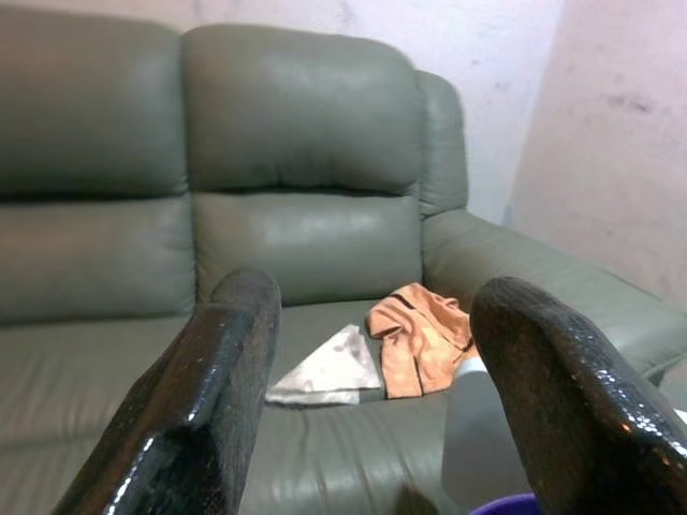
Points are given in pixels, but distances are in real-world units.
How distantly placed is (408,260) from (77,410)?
695 mm

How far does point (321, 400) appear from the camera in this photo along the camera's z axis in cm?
69.5

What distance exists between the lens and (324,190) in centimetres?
98.6

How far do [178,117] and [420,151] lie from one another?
1.803ft

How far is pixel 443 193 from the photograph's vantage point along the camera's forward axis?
109.9 cm

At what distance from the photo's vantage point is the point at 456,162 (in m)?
1.12

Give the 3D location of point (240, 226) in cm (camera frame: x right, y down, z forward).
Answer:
(-22.0, -5.8, 90.2)

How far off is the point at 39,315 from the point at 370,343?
0.63m

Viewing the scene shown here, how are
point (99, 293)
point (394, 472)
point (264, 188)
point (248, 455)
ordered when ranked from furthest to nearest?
point (264, 188), point (99, 293), point (394, 472), point (248, 455)

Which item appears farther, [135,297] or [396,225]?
[396,225]

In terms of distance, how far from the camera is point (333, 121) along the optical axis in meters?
0.91

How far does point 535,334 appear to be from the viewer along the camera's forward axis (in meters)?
0.07

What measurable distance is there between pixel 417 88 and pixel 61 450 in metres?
0.97

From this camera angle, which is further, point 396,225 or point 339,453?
point 396,225

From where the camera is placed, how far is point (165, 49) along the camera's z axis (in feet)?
2.85

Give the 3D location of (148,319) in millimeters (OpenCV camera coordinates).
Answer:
(-393, 128, 858)

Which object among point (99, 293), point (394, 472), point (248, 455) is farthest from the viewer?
point (99, 293)

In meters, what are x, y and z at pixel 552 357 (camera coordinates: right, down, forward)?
(0.033, 0.016, 0.069)

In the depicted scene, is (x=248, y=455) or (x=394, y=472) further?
(x=394, y=472)

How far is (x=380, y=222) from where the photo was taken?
39.18 inches

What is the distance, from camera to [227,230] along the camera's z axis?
89.8cm

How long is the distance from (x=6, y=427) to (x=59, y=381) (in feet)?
0.33

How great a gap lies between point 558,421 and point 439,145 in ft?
3.56
